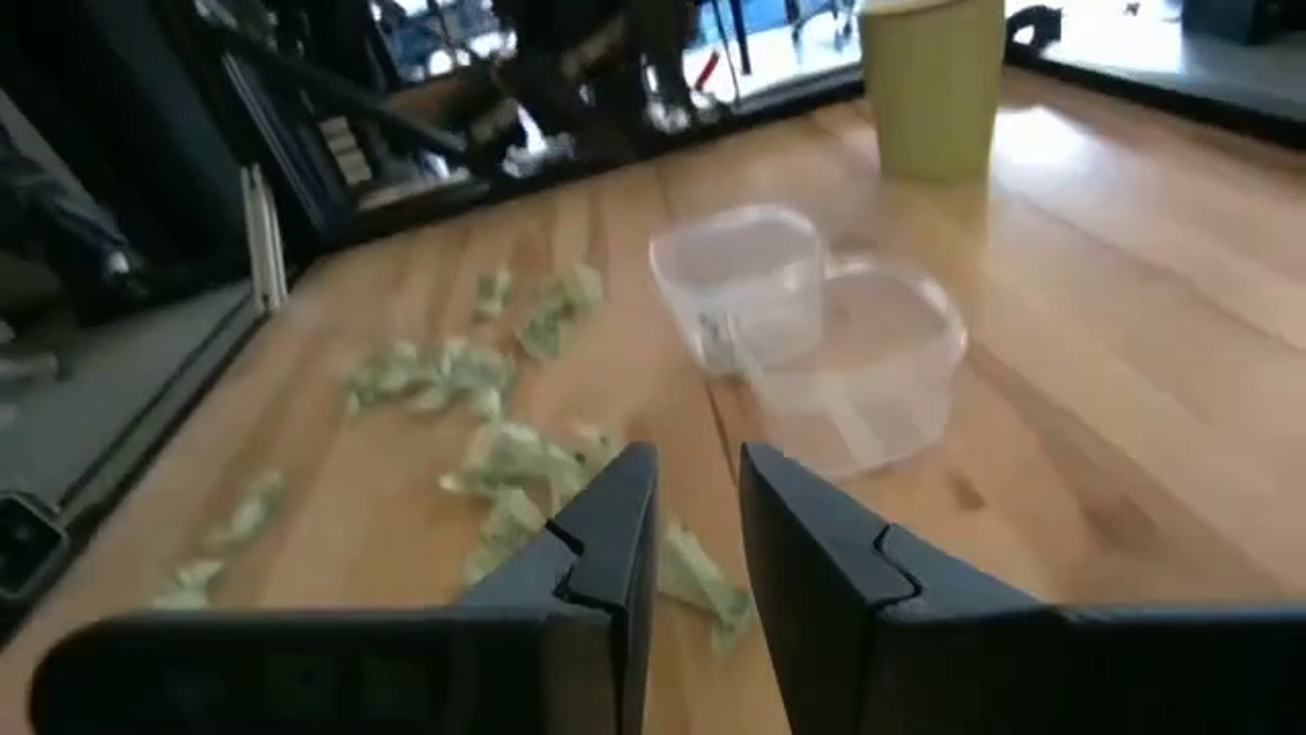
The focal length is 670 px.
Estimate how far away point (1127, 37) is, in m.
3.007
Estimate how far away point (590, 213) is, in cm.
60.1
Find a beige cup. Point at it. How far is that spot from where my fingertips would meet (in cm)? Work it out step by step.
Where the fingertips would meet: at (713, 477), depth ≈ 10.9 cm
Beige cup: at (931, 39), depth ≈ 41.5 cm
Forward = object depth − fingertip depth = 41.5 − 10.9 = 30.6 cm
Right of the fingertips ≈ 16.7 cm
Down from the fingertips ≈ -22.1 cm
Straight-line distance = √(forward² + right² + down²) = √(30.6² + 16.7² + (-22.1)²) = 41.3 cm
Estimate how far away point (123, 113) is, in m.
2.762
